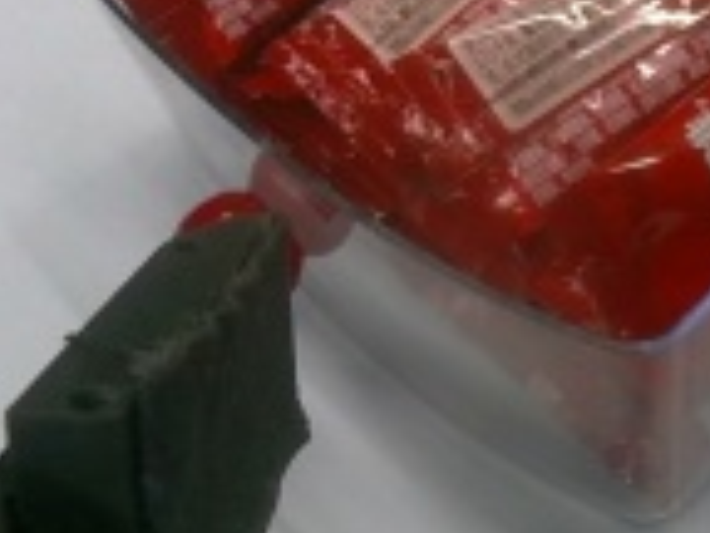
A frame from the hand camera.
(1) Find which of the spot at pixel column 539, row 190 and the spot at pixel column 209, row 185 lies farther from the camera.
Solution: the spot at pixel column 209, row 185
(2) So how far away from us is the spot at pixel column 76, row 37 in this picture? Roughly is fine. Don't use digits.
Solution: twenty-three centimetres
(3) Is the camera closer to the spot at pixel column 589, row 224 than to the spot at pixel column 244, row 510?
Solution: no
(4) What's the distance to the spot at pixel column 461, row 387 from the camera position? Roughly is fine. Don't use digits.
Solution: fifteen centimetres
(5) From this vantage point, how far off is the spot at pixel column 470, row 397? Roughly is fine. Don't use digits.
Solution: fifteen centimetres
